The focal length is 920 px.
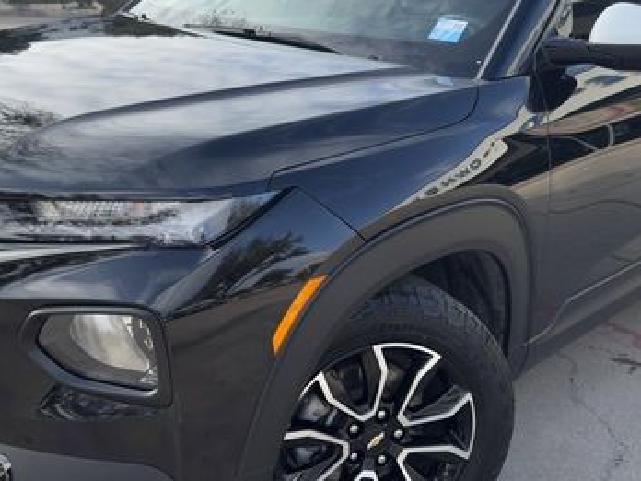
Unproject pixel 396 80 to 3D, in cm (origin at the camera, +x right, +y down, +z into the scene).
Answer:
(21, -43, 249)

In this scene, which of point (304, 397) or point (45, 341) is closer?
point (45, 341)

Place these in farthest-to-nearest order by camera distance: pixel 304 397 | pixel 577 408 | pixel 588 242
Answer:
pixel 577 408 → pixel 588 242 → pixel 304 397

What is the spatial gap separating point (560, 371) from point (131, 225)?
2.46 metres

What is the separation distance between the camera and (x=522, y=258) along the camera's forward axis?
104 inches

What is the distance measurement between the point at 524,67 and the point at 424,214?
66 centimetres

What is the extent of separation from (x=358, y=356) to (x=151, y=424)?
596 mm

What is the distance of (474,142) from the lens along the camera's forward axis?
7.84 feet

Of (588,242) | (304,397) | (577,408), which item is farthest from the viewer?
(577,408)

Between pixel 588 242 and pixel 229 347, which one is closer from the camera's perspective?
pixel 229 347

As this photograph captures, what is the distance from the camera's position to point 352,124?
7.12 feet

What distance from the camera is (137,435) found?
6.11 feet

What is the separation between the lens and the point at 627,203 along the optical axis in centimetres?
309

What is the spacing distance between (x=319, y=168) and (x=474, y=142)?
0.54 meters

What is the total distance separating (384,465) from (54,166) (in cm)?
116

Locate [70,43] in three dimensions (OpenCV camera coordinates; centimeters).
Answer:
(-80, -63, 290)

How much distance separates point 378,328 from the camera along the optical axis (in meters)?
2.21

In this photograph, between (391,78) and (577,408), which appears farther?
(577,408)

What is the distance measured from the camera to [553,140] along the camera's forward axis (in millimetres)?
2655

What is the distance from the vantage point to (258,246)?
1898mm

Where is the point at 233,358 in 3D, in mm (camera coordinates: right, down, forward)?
(-181, 243, 1895)

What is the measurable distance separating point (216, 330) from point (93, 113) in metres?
0.62

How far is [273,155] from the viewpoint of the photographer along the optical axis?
199 cm
